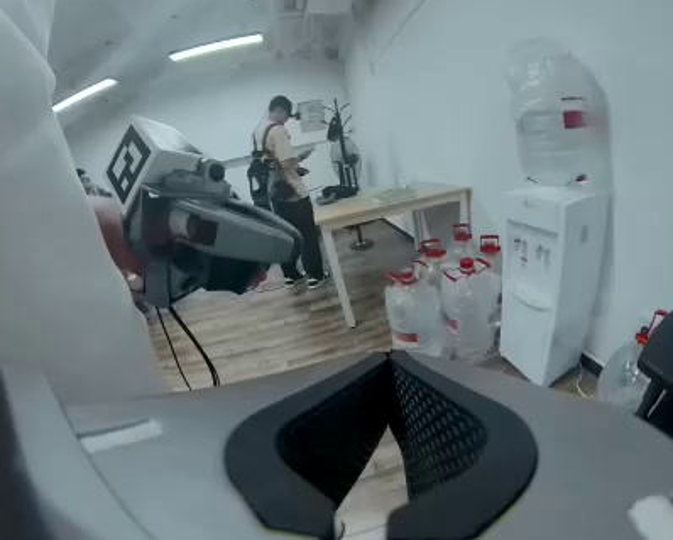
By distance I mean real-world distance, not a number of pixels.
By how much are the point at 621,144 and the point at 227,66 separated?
17.455ft

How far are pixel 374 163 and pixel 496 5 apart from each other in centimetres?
272.8

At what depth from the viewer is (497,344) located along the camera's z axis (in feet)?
3.92

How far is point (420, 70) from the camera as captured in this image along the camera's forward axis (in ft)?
5.15

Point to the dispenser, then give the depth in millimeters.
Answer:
(552, 276), 702 millimeters

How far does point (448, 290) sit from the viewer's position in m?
1.12

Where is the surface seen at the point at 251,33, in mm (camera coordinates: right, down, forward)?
(-1289, -2980, 2516)

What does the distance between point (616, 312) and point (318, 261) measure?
7.084 ft

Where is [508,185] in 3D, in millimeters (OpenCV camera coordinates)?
(901, -436, 1104)

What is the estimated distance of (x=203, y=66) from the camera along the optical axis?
3.43 metres

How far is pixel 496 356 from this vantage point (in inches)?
44.89

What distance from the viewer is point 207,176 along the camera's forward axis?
0.22 metres

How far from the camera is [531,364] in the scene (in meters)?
0.91

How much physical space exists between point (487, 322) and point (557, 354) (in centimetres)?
36.0

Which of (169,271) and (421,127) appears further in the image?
(421,127)

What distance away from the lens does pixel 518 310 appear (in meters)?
0.92

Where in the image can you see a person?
(283,207)

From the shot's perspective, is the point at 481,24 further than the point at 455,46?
No

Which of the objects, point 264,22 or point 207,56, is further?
point 207,56
